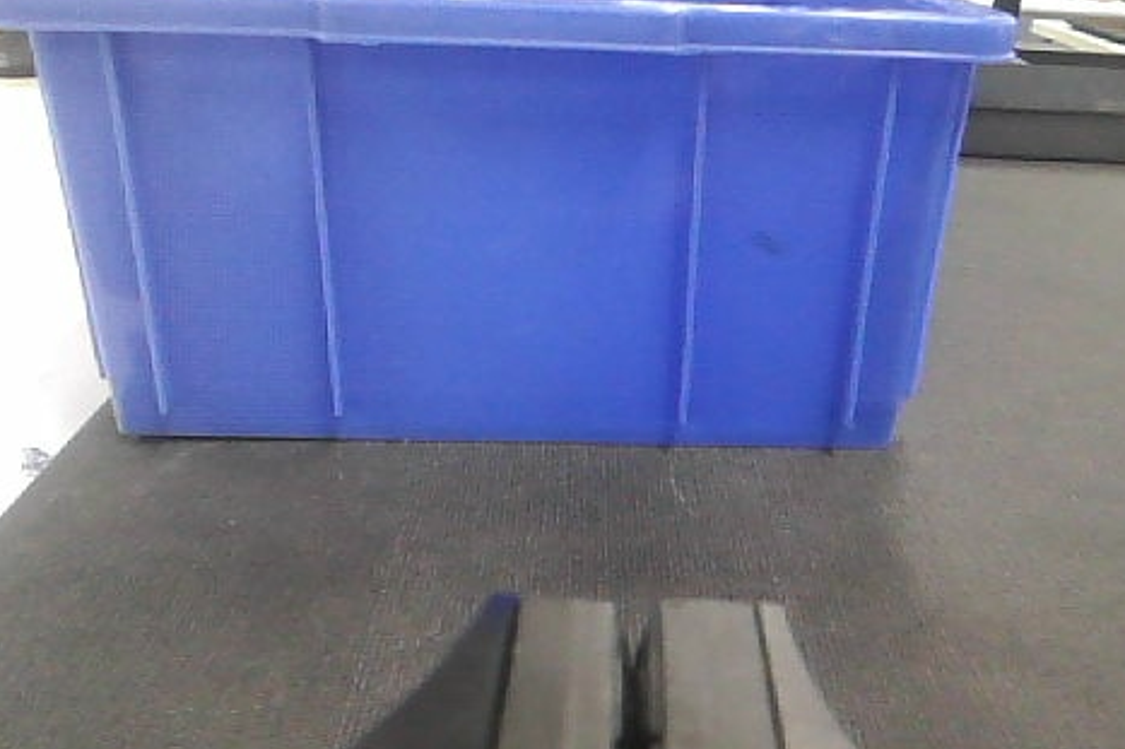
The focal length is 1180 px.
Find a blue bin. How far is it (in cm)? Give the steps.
Pixel: (495, 191)
Opposite edges: (60, 177), (954, 191)
Size in the image = √((954 - 60)² + (191 - 177)²) = 894 px
True size ≈ 32.2 cm
Distance = focal length × true size / size in the image = 1180 × 32.2 / 894 = 42.5 cm
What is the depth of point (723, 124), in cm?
42.8
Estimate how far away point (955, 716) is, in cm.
33.2
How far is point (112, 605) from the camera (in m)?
0.362
